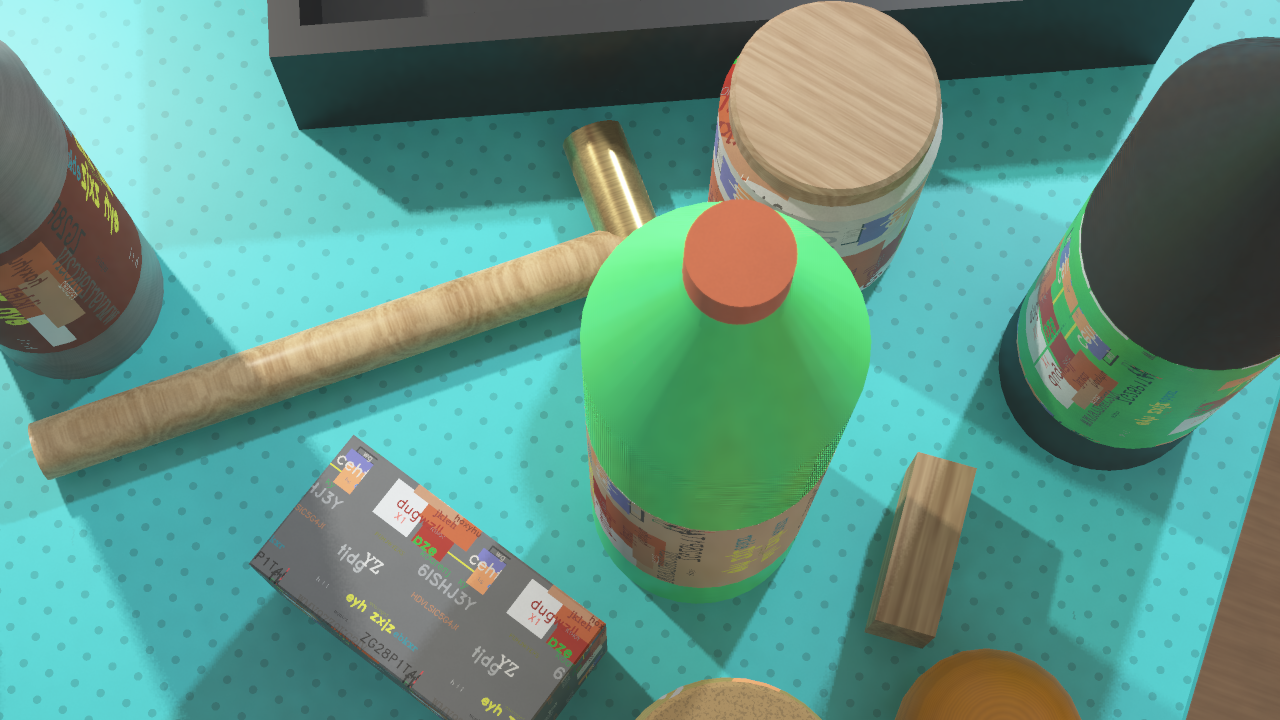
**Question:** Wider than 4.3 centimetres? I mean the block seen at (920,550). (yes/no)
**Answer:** No

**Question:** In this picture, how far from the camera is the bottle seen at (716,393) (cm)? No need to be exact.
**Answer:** Around 55 centimetres.

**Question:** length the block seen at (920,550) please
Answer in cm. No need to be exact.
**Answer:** Looks like 7 centimetres.

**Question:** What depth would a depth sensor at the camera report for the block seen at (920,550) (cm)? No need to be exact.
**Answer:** 77 centimetres, roughly.

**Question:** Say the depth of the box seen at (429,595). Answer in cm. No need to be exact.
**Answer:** I'd say 73 centimetres.

